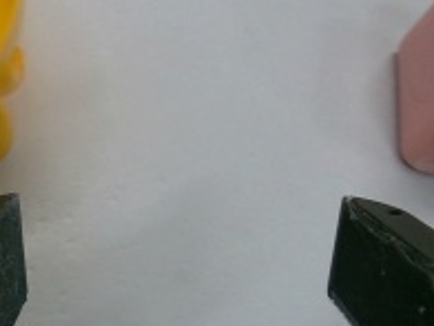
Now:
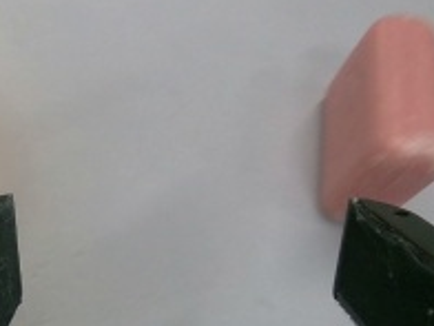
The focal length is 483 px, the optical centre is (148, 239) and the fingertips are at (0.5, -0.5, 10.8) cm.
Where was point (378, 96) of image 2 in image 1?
out of view
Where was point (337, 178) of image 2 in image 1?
[424, 123]
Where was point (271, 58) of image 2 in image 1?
[343, 8]
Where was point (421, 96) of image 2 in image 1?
out of view
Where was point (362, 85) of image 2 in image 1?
out of view
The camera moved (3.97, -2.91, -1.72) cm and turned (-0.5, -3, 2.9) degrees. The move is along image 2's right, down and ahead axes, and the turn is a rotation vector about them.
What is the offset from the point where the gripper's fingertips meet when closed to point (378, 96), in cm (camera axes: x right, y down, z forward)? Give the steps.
In image 1: out of view, so can't triangulate
Estimated depth ≈ 18.6 cm
Right of the camera = (x − centre x) × depth ÷ focal length = (378 − 148) × 18.6 ÷ 483 = 8.9 cm
Down from the camera = (y − centre y) × depth ÷ focal length = (96 − 239) × 18.6 ÷ 483 = -5.5 cm
Offset = (right, down, depth) − fingertips = (8.9, -5.5, 18.6) − (0.5, -0.5, 10.8) = (8.4, -5.0, 7.8) cm
Is that point where the fingertips would close? no
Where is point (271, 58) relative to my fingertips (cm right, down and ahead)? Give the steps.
In image 1: (343, 8)
Lens distortion: small
With the camera's turn undone = (343, 8) rotated by (0.5, 3, -2.9) degrees = (361, -13)
Parallax in x = 361 − 271 = 90 px
Pixels from centre = 361 − 148 = 213 px
Depth = (focal length × move right − pixels from centre × move ahead) ÷ parallax = (483 × 3.97 − 213 × (-1.72)) ÷ 90 = (1917.51 − (-366.36)) ÷ 90 = 2283.87 ÷ 90 = 25.4 cm
Right of the camera = (x − centre x) × depth ÷ focal length = (271 − 148) × 25.4 ÷ 483 = 6.5 cm
Down from the camera = (y − centre y) × depth ÷ focal length = (58 − 239) × 25.4 ÷ 483 = -9.5 cm
Offset = (right, down, depth) − fingertips = (6.5, -9.5, 25.4) − (0.5, -0.5, 10.8) = (6.0, -9.0, 14.6) cm
Is that point where the fingertips would close? no
